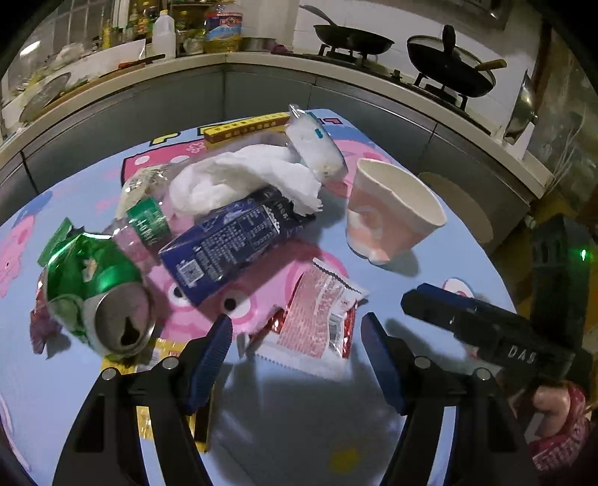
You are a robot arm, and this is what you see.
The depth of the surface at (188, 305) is 6.5 inches.
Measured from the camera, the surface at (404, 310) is 5.5 inches away.
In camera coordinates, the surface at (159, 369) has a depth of 2.6 inches.
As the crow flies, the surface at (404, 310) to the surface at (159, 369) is 5.7 inches.
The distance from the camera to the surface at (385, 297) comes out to 8.0 inches.
